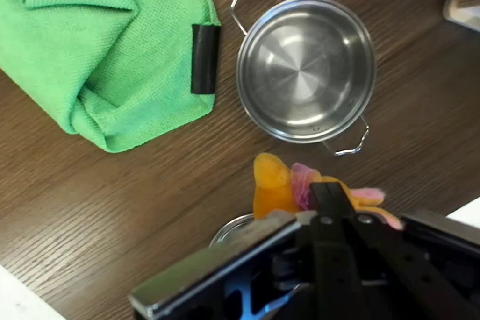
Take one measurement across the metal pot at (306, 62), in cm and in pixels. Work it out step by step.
Actual span ≈ 10.2 cm
Edges: (236, 77), (375, 77)
Span in the image = 375 - 236 = 139 px
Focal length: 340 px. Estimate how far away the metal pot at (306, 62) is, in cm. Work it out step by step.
Depth = focal length * actual span / span in the image = 340 * 10.2 / 139 = 24.9 cm
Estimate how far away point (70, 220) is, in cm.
28.5
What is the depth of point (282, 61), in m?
0.253
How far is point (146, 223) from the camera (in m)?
0.292
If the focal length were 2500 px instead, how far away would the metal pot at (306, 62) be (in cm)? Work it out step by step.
Depth = focal length * actual span / span in the image = 2500 * 10.2 / 139 = 183.5 cm
